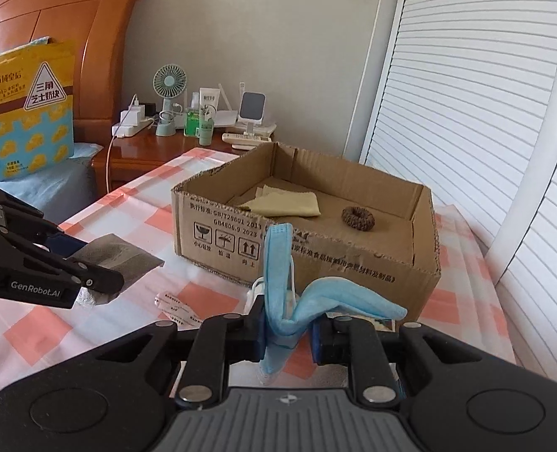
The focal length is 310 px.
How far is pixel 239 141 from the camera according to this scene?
0.816 m

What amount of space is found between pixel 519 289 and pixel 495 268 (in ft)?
0.195

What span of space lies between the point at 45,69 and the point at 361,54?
3.185 ft

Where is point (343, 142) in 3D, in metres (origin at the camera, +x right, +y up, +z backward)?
(0.240, 0.311, -1.117)

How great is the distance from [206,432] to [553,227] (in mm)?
449

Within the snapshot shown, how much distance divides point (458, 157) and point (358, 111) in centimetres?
55.1

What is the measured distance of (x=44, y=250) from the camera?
149mm

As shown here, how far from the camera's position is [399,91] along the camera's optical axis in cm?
83.9

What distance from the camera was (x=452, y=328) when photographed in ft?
0.894

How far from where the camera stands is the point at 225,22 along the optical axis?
861 mm

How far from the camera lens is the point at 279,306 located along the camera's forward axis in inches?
4.59

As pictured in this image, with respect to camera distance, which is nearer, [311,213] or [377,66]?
[311,213]

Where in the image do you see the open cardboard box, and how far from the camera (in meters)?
(311, 246), 0.251 meters

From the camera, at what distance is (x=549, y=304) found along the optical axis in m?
0.279

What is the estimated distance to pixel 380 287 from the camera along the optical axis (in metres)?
0.244

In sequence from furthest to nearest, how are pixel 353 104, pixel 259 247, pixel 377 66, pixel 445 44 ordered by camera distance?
pixel 353 104, pixel 377 66, pixel 445 44, pixel 259 247

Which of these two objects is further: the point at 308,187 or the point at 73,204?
the point at 73,204

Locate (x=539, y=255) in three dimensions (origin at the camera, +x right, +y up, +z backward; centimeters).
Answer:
(35.5, -3.9, -31.2)

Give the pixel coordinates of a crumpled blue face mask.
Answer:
(318,301)
